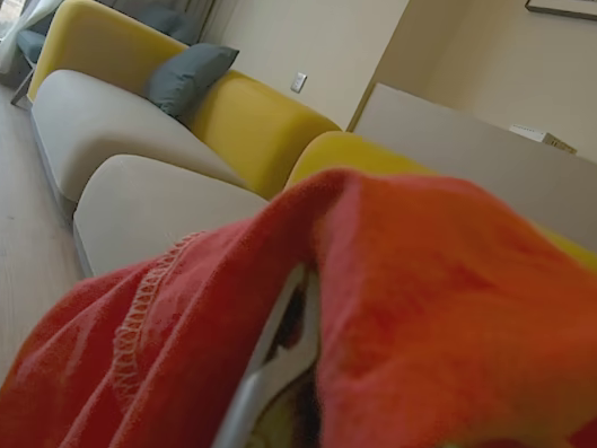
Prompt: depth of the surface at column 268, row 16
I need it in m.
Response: 2.81 meters

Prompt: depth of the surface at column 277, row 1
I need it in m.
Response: 2.77 meters

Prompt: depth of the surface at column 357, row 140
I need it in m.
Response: 1.61 meters

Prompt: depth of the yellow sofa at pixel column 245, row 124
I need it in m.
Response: 2.01 meters

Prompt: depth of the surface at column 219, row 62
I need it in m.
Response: 2.35 meters

